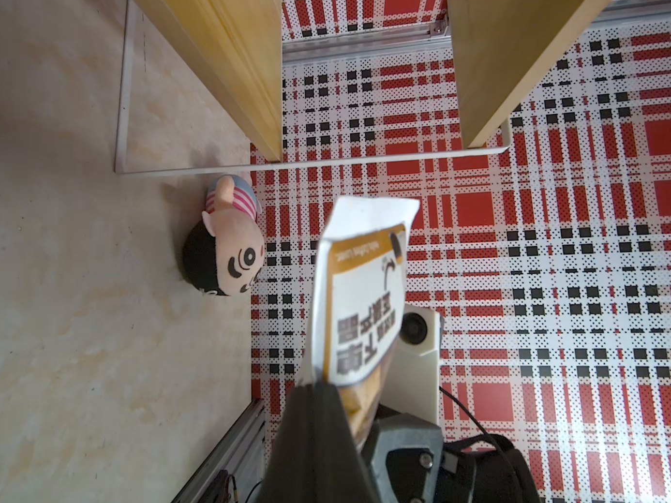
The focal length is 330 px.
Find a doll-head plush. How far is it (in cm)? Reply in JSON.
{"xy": [224, 246], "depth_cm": 39.6}
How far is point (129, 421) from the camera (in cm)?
32.1
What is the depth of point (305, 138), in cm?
76.6
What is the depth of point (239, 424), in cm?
59.8
